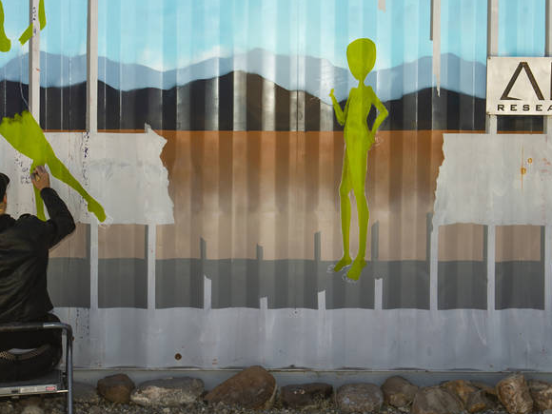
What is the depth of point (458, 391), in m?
4.234
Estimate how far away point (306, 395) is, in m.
4.230
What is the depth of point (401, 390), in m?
4.219
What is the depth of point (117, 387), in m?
4.238
